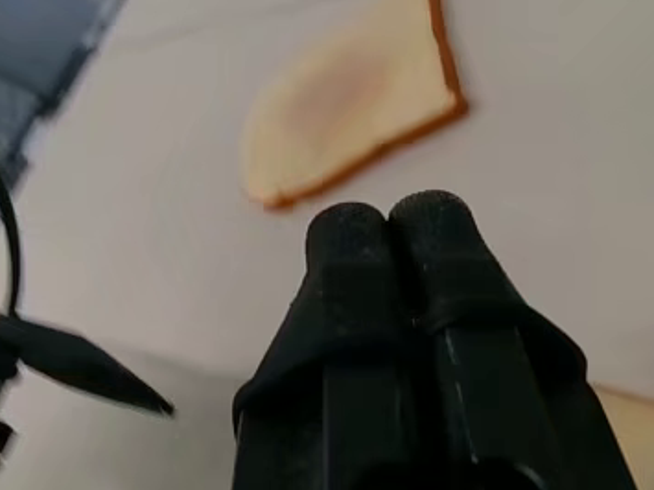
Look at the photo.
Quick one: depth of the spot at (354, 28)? Depth: 37.6 cm.
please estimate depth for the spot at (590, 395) Looks like 6.9 cm.
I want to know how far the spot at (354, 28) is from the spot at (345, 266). About 32.0 cm apart.
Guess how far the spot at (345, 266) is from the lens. That's 7.9 cm.
